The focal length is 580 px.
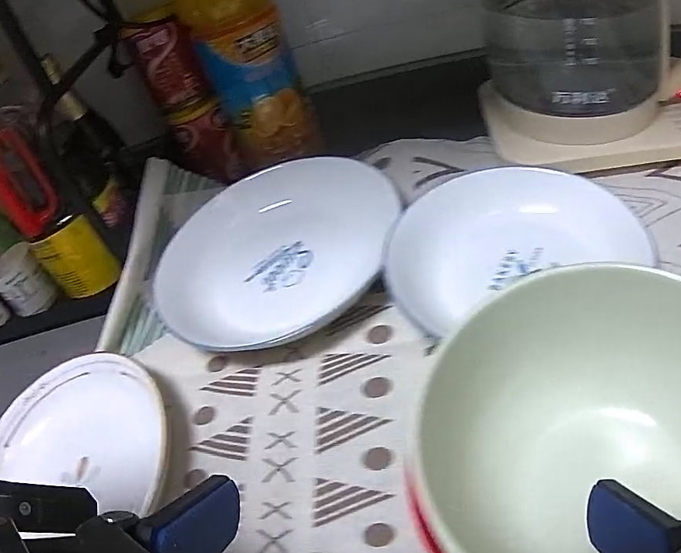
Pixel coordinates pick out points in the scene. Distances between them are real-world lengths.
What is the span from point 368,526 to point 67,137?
38.3 cm

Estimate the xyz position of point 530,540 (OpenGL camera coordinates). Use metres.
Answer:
(0.084, -0.118, -0.229)

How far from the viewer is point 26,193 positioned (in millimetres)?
435

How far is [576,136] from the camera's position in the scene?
415 millimetres

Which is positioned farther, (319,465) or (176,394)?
(176,394)

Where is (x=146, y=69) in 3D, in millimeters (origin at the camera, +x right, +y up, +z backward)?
(-184, 196, -498)

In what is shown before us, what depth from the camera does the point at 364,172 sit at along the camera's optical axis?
1.505 ft

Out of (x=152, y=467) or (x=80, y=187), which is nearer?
(x=152, y=467)

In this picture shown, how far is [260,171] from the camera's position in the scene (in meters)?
0.506

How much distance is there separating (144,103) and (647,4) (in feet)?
1.515

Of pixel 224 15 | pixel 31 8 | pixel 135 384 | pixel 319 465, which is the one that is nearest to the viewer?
pixel 319 465

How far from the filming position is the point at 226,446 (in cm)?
35.6

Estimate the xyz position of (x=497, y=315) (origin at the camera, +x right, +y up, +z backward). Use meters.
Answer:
(0.066, -0.016, -0.240)

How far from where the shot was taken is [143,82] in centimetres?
53.0

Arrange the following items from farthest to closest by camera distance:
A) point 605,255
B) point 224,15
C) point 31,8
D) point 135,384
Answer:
1. point 31,8
2. point 224,15
3. point 135,384
4. point 605,255

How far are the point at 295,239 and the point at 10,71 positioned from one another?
28.6 cm

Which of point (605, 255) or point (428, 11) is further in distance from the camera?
point (428, 11)

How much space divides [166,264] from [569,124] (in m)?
0.335

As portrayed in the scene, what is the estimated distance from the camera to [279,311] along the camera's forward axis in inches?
16.72

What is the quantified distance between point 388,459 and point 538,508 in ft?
0.325

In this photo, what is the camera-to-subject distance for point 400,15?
526 mm

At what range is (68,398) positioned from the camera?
1.367 feet

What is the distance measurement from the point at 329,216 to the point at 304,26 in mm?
213
